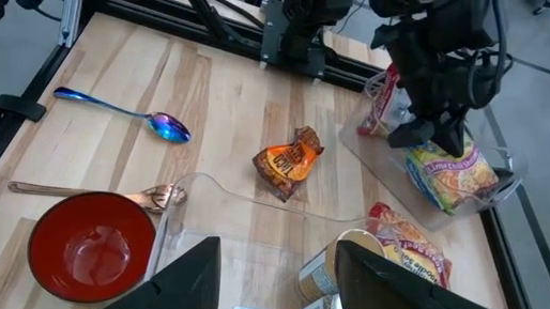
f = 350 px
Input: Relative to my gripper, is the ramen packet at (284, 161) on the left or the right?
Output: right
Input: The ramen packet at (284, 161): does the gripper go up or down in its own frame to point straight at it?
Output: down
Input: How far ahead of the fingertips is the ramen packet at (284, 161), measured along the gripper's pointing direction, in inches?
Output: 15.7
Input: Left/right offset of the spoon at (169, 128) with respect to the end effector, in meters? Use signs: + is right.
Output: -0.122
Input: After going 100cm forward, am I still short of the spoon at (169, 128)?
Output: No.
